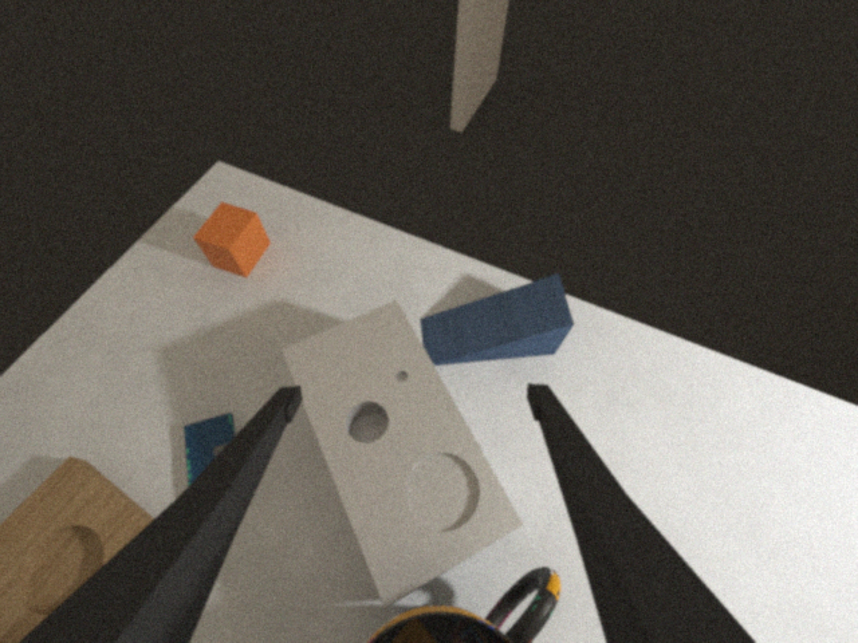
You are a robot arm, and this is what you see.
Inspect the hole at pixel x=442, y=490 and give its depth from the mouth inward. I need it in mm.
4
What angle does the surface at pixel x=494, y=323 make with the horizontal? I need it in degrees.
26
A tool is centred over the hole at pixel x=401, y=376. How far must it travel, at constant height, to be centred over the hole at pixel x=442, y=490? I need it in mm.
78
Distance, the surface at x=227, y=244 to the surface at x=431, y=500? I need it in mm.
269
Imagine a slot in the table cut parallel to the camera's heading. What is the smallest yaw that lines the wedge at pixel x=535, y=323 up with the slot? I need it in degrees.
82
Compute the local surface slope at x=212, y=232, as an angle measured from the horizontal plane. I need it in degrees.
0
